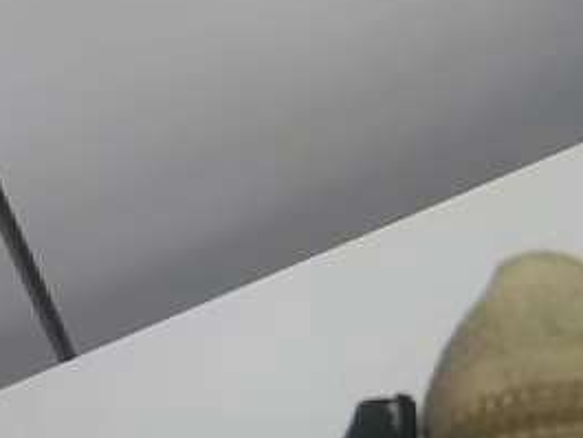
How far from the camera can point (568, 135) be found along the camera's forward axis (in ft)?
2.147

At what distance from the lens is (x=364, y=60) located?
568 millimetres

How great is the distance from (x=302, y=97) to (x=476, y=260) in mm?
138

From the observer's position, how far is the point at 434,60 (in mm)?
585

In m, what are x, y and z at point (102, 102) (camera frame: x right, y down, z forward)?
(-0.088, -0.055, 0.523)

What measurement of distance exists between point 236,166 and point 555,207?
169 millimetres

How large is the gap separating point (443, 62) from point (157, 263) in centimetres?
18.8

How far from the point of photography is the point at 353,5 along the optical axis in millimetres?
546

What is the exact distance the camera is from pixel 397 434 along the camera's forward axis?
0.351ft

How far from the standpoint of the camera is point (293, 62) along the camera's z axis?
21.71 inches

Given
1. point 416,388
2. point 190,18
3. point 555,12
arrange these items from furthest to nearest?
point 555,12, point 190,18, point 416,388

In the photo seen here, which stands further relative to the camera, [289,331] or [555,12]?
[555,12]

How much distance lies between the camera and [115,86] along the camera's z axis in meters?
0.521

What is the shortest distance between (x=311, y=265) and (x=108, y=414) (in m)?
0.113

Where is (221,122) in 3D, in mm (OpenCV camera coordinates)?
(-35, -49, 554)

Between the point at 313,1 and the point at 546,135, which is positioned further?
the point at 546,135

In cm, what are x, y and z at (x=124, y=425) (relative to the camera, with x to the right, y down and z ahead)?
(-6.7, 8.4, 45.2)

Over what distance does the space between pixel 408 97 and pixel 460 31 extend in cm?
4.6

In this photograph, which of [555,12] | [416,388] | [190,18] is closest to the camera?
[416,388]

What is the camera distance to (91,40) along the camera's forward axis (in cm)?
50.4

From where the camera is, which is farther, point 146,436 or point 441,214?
point 441,214

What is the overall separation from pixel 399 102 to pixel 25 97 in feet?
0.647

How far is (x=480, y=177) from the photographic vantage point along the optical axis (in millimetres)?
644
